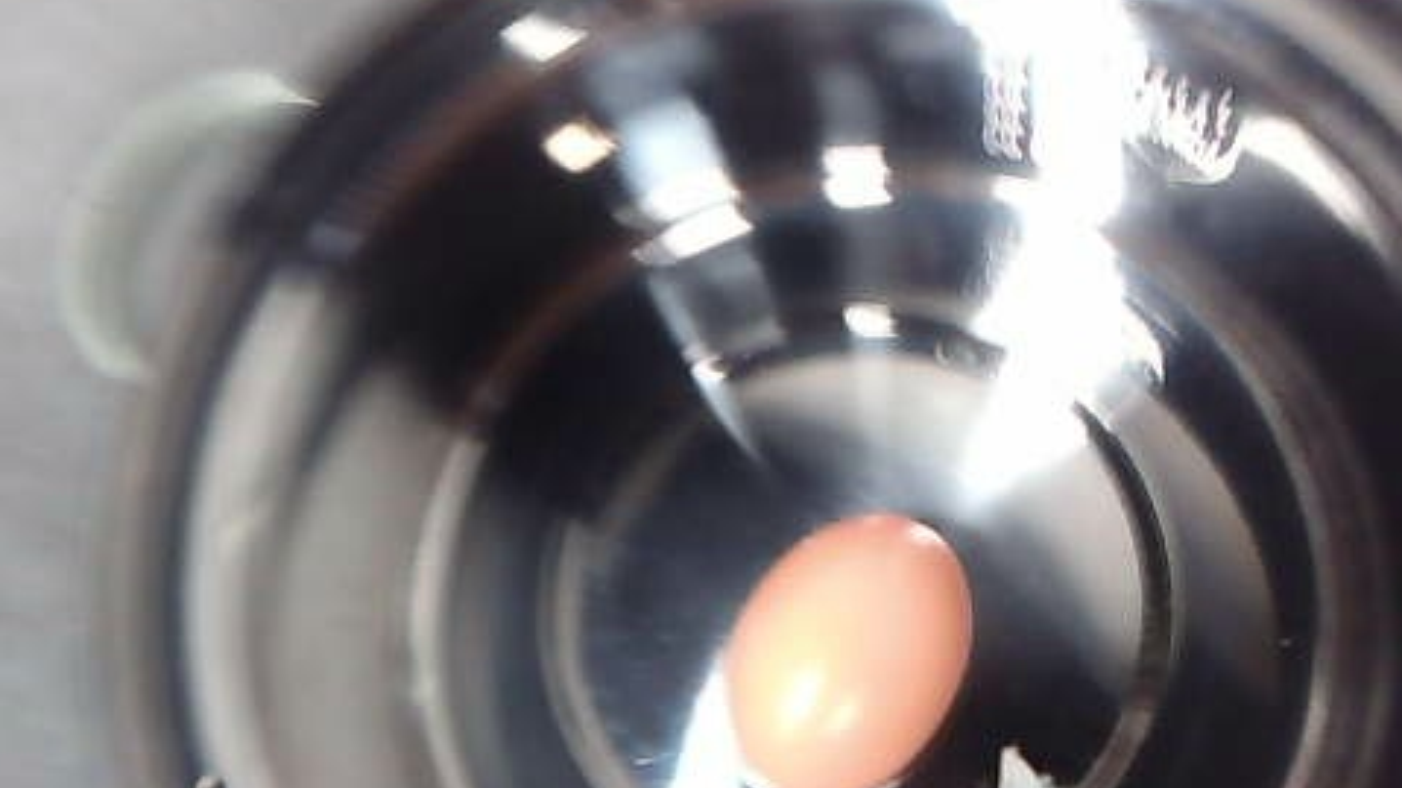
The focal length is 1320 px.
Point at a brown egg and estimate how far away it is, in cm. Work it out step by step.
Location: (850, 645)
Edge pixels: (744, 609), (945, 709)
Size in the image = √((945 − 744)² + (709 − 609)²) = 225 px
Physical size ≈ 4.1 cm
Distance from the camera = focal length × physical size ÷ size in the image = 1320 × 4.1 ÷ 225 = 24.1 cm
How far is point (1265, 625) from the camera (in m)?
0.240
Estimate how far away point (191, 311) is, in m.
0.227
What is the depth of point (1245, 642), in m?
0.244
